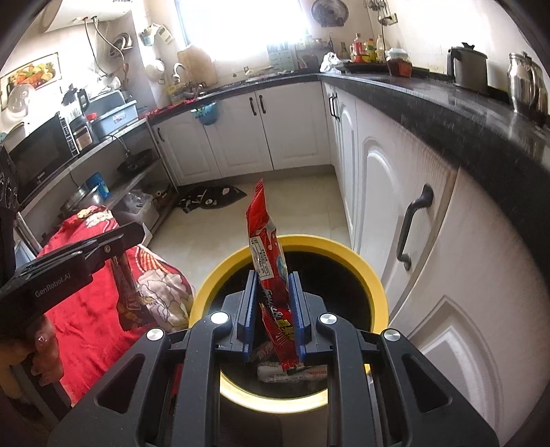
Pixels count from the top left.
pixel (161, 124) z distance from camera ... 129.3 cm
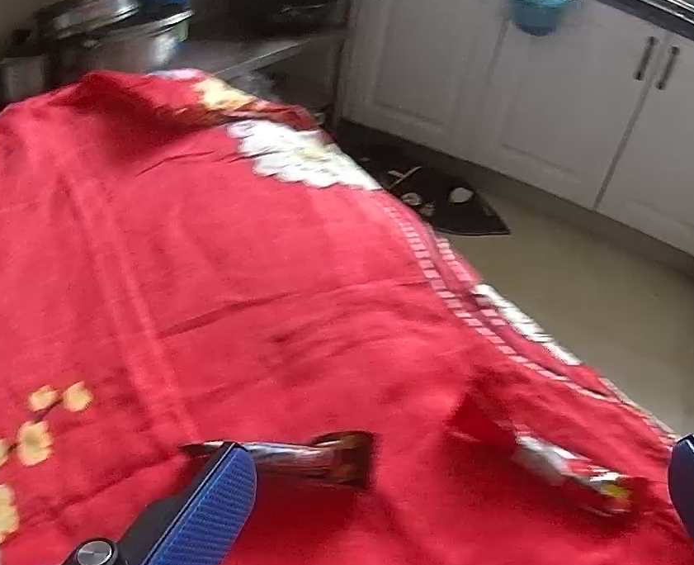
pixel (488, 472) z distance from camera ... 22.4 cm
